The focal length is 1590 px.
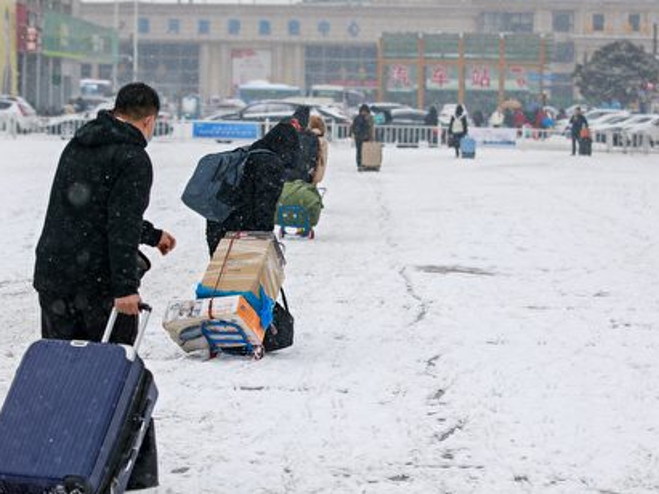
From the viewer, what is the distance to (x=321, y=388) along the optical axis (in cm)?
849

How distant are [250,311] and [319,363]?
1.69 feet

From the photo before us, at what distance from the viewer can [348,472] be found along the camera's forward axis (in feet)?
21.5

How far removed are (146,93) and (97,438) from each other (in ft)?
4.60

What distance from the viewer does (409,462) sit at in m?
6.74

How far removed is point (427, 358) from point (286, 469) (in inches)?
120

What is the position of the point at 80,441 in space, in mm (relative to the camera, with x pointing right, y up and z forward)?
(-825, -647, 5257)

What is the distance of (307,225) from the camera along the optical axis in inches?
686

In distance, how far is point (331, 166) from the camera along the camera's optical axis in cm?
3583

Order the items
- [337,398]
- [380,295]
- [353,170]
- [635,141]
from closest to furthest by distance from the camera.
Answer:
[337,398]
[380,295]
[353,170]
[635,141]

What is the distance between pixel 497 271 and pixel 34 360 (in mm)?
9394

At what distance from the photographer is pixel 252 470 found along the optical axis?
655 centimetres

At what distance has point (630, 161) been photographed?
42.6 metres

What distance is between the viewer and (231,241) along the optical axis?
31.2ft

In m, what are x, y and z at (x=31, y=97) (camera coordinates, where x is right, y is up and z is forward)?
(-14.15, 7.12, 74.98)

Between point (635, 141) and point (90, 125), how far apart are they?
160 feet

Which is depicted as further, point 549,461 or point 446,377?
point 446,377

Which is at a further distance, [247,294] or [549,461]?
[247,294]

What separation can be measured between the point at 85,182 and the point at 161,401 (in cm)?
240

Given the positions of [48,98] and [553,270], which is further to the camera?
[48,98]

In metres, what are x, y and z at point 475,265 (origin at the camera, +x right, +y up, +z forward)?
(1.38, -0.17, 15.03)

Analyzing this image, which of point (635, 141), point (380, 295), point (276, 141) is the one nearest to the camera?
point (276, 141)

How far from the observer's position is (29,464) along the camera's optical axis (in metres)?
5.23
